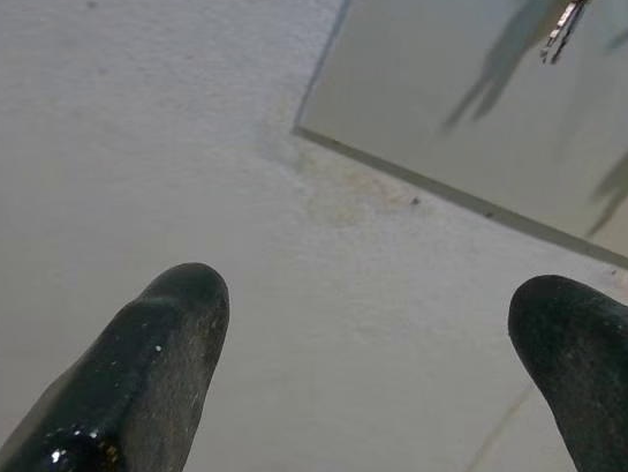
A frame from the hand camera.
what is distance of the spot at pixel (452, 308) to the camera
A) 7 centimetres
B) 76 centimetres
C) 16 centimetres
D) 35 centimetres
D)
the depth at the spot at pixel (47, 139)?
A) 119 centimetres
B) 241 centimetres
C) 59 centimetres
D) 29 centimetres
D)
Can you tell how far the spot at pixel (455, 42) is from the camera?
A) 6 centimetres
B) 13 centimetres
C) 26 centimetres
C)
